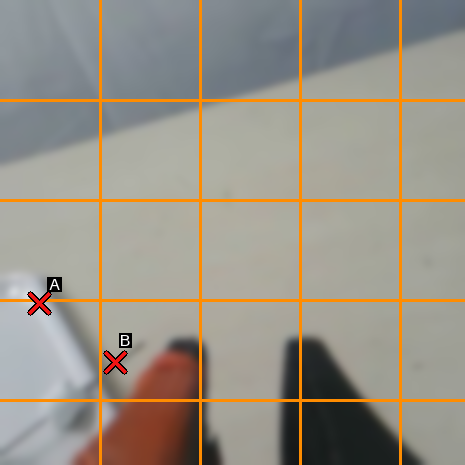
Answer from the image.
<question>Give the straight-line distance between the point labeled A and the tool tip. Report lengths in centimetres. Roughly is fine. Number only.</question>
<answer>39</answer>
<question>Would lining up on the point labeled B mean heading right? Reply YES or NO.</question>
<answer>NO</answer>
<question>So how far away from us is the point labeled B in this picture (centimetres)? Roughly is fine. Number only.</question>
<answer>42</answer>
